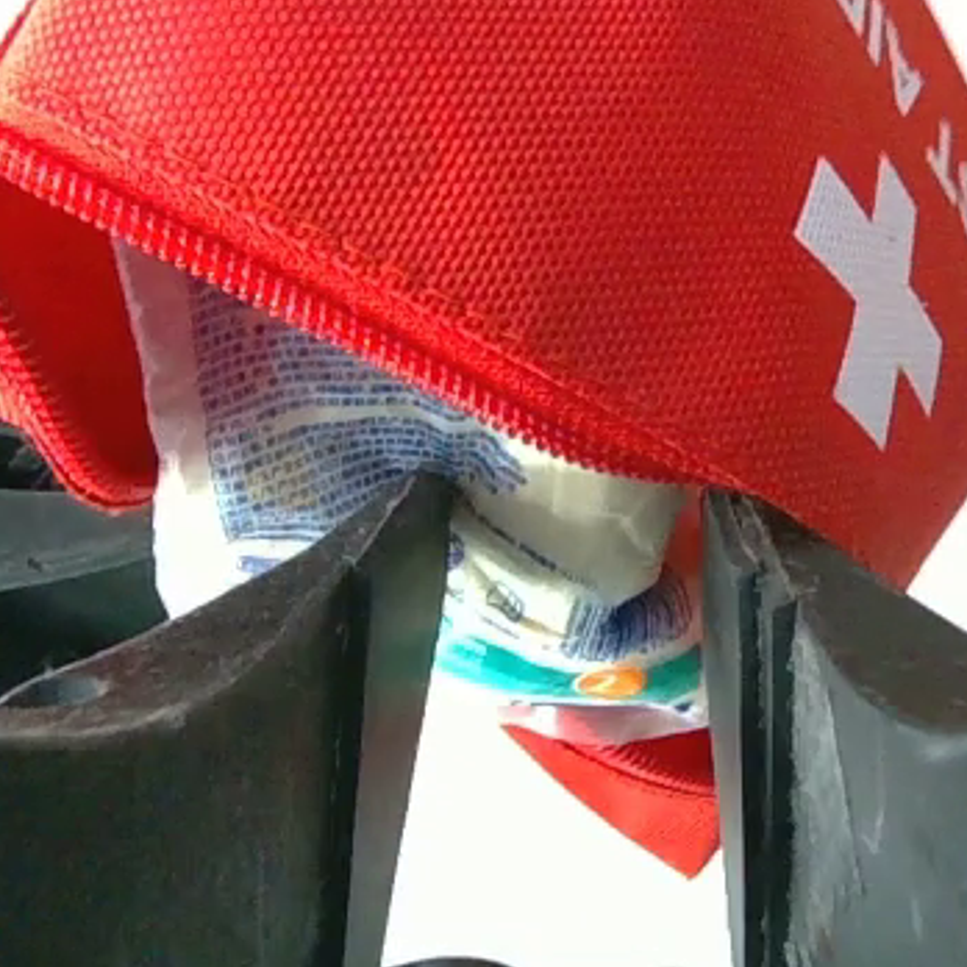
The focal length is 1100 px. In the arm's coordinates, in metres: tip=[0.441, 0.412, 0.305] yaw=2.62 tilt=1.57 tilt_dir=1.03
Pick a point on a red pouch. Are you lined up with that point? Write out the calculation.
Red pouch: at (484, 29)
Spot straight below the gripper: (573, 483)
Gap right in the image ≈ -0.062 m
Gap up in the image ≈ -0.015 m (measured parallel to the ground, though from here the point appears above the landing spot)
Image right, in the arm's axes = (cos(yaw), sin(yaw)) = (cos(2.62), sin(2.62)) = (-0.867, 0.498)
Image up, in the arm's axes = (-sin(yaw), cos(yaw)) = (-0.498, -0.867)
Move = gap right * image right + gap up * image up = -0.062 * (-0.867, 0.498) + (-0.015) * (-0.498, -0.867) = (0.061, -0.018) m
Goal = tip + move = (0.441, 0.412) + (0.061, -0.018) = (0.502, 0.394) m
Distance to move = sqrt(0.061^2 + (-0.018)^2) = 0.064 m
Lined up (within 0.02 m)? 0.064 >= 0.02, so no
